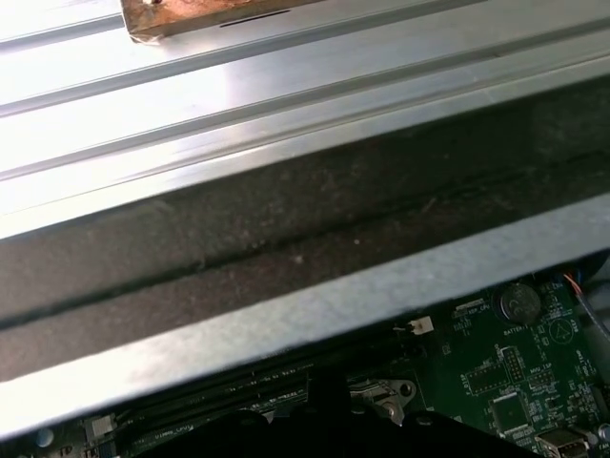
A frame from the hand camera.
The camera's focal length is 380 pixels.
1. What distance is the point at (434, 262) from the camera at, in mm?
39 millimeters
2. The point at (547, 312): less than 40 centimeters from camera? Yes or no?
yes
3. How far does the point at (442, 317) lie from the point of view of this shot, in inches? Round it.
7 inches
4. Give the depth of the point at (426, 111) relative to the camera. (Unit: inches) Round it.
9 inches
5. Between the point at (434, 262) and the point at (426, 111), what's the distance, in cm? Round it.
21 centimeters
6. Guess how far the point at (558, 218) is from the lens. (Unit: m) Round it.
0.04 meters
